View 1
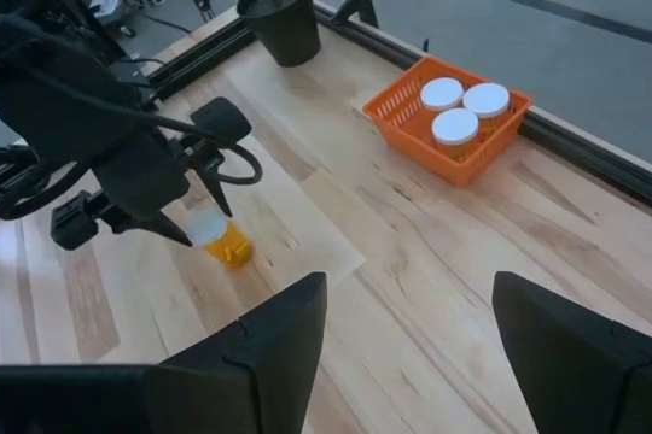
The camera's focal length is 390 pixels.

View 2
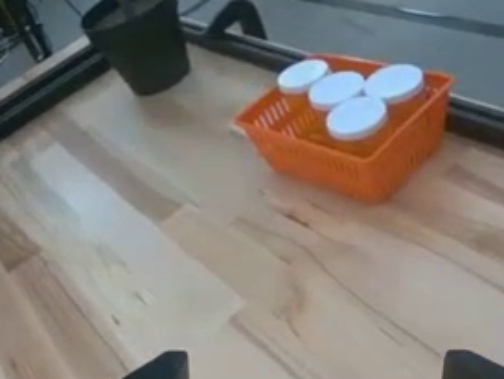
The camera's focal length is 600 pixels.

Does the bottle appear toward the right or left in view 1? right
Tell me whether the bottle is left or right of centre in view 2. right
